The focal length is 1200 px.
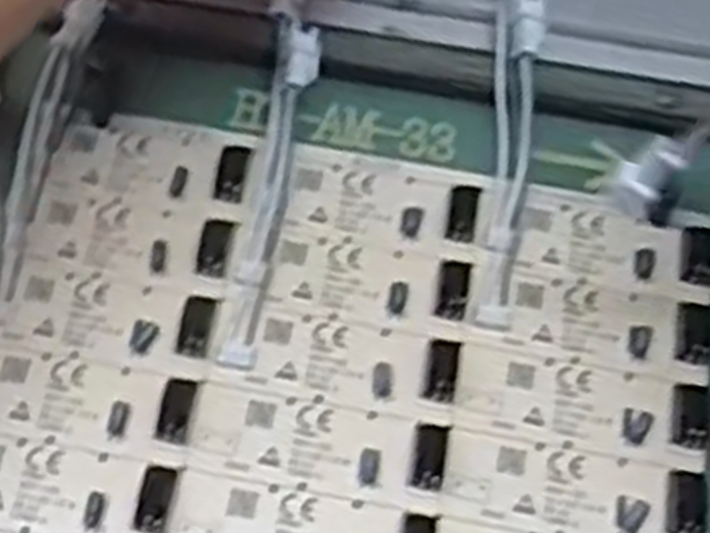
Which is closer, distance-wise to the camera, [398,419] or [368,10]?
[398,419]

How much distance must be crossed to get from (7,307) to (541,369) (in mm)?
142

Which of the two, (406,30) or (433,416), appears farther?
(406,30)

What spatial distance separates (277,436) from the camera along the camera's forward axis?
0.304 metres

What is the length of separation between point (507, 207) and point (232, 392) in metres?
0.093

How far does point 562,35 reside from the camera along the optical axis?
14.34 inches

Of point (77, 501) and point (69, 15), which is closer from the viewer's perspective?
point (77, 501)

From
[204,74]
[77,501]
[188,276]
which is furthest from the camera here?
[204,74]

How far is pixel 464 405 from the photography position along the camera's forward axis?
0.311 metres

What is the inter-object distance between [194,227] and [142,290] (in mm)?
23

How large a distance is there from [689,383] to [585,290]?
3.7cm

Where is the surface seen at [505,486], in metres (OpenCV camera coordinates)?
(0.038, 0.056, 0.303)

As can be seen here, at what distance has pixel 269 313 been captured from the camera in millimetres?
319

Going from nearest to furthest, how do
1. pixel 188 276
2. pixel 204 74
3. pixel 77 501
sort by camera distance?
pixel 77 501, pixel 188 276, pixel 204 74

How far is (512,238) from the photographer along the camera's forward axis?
33.4 centimetres

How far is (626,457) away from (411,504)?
57 mm

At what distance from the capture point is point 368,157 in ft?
1.136

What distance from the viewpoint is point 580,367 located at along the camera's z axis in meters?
0.320

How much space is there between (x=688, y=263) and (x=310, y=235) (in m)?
0.103

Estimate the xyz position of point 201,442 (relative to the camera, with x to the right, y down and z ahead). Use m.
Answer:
(-0.039, 0.044, 0.300)

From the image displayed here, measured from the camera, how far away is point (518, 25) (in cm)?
34.9

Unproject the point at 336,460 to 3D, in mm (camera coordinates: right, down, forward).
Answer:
(-5, 49, 302)

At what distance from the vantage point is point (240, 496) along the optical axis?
0.295 meters
